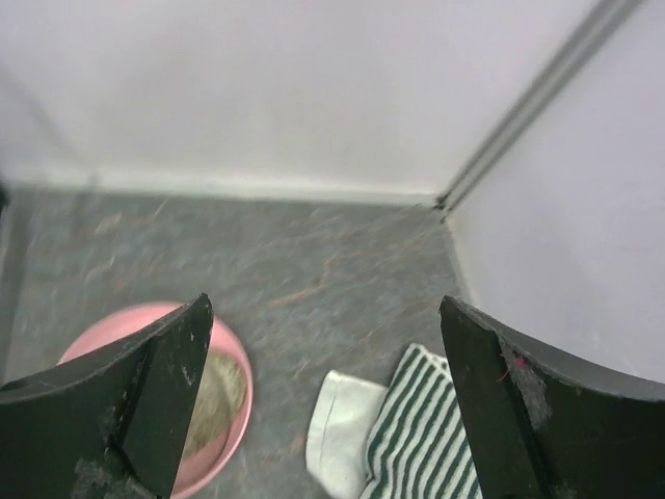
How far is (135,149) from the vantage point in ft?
1.738

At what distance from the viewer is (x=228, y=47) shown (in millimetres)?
425

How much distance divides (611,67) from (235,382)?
536 mm

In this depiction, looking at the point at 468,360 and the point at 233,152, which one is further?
the point at 233,152

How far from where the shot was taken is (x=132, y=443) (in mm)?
89

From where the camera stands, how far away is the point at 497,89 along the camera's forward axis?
0.526 meters

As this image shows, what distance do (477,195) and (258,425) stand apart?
1.546ft

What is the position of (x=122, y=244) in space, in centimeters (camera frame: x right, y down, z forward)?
(-26.4, -0.7, 51.1)

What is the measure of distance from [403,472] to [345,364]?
0.136 meters

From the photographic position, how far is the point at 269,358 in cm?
49.0

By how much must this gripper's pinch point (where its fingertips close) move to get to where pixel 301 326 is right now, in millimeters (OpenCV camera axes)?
(-35, 77, 371)

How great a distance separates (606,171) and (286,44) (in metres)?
0.376

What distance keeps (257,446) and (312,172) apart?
0.382 metres

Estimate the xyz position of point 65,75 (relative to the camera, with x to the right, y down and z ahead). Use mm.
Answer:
(-281, -186, 427)

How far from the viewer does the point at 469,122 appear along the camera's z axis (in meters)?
0.571

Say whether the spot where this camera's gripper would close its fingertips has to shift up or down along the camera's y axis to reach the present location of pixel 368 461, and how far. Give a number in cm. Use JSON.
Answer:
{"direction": "down", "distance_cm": 20.2}

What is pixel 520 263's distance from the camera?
0.567 metres

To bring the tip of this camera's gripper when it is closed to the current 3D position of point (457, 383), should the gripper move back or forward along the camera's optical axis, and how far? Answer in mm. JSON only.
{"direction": "back", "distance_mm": 19}

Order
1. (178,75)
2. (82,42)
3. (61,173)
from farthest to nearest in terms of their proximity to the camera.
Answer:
(61,173) > (178,75) > (82,42)

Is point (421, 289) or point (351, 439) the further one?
point (421, 289)

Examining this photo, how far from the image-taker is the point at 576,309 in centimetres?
47.9

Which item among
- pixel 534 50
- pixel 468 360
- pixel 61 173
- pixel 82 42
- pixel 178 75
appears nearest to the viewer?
pixel 468 360

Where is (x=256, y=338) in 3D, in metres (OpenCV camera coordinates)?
(-0.091, 0.108, 0.498)

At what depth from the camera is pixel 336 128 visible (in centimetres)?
54.7

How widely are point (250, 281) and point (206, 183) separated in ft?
0.549

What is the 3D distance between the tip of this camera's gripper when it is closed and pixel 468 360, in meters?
0.053

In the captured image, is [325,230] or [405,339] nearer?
[405,339]
